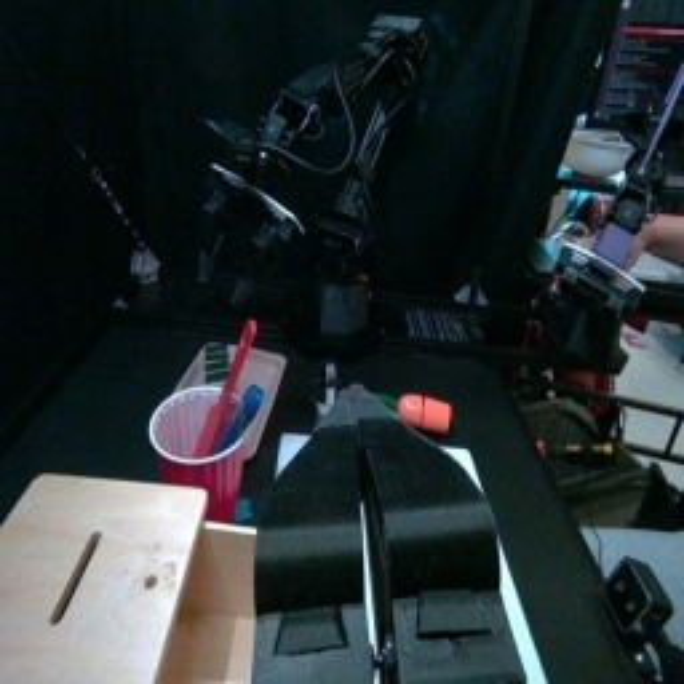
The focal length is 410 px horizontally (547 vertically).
### Where in the image do you see any box, and how far from the camera (in centimeters)?
x=94, y=575, 27 centimeters

### Guess how far pixel x=140, y=92 is from the lens. [centimeters]
81 centimeters

### How far is pixel x=570, y=479 from me, looking through this camera? [centimeters]
89 centimeters

